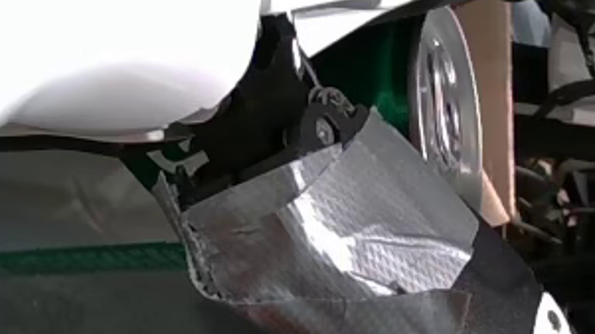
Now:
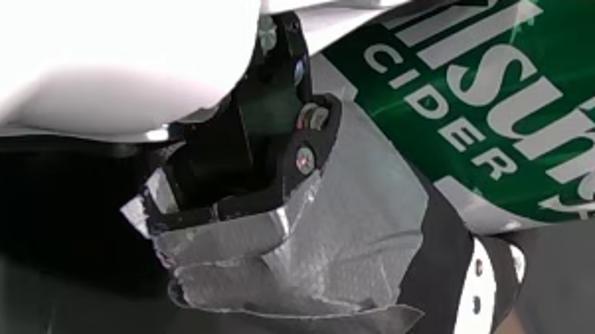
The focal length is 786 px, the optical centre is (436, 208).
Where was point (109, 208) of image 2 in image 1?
out of view
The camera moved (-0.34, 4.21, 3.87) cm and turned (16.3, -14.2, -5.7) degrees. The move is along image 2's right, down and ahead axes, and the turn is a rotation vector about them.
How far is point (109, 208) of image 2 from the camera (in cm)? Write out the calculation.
Same point in image 1: out of view, so can't triangulate
Depth by eye ≈ 17.5 cm
